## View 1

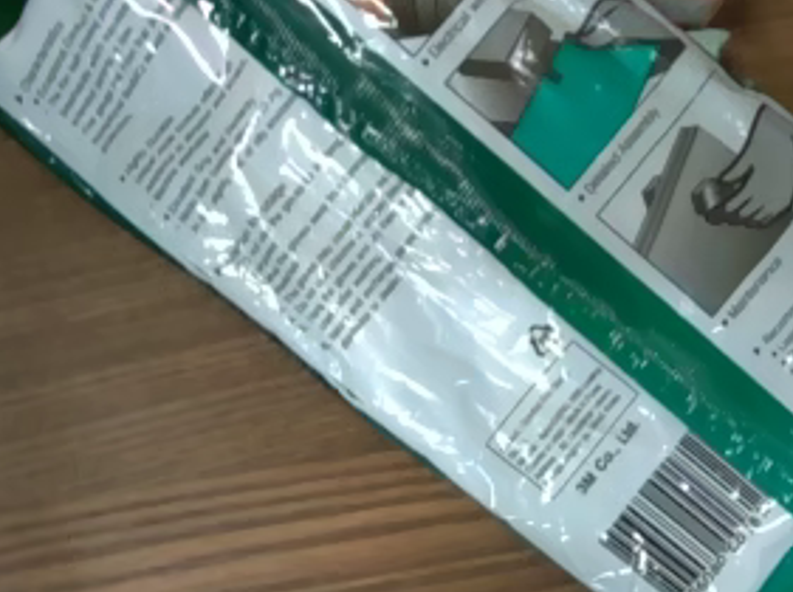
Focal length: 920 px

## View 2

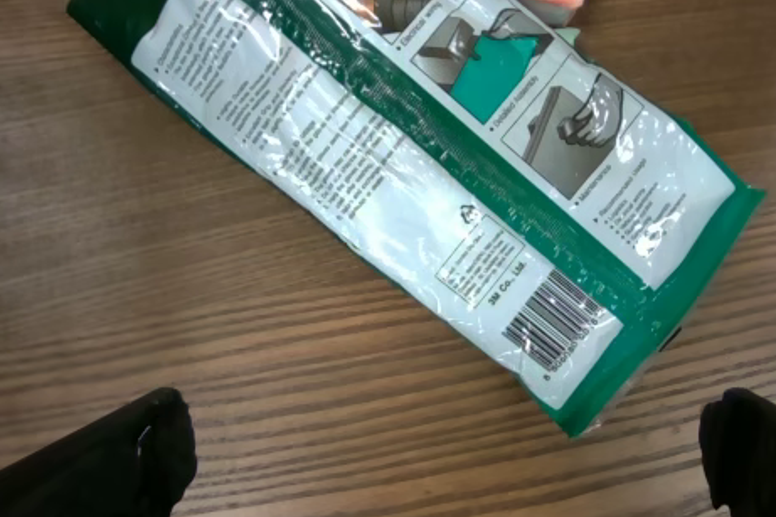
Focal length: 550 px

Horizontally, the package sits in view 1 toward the right.
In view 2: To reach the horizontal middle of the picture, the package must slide left.
